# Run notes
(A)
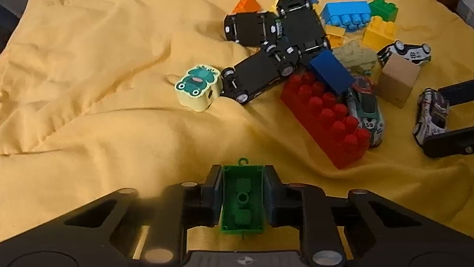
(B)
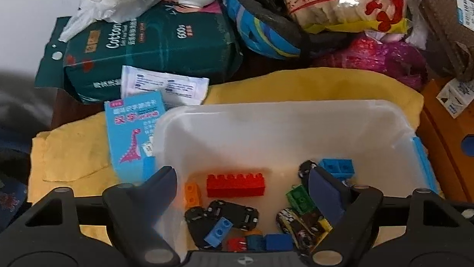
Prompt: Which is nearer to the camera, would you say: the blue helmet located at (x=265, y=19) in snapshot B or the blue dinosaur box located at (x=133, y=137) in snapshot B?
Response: the blue dinosaur box

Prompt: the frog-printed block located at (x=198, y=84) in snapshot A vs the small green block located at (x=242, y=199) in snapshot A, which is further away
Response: the frog-printed block

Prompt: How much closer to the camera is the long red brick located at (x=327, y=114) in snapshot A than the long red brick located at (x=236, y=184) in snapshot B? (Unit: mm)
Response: 176 millimetres

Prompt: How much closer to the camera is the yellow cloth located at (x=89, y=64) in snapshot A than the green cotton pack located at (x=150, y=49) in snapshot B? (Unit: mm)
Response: 159 millimetres

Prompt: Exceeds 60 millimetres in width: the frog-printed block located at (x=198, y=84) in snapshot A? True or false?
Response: false

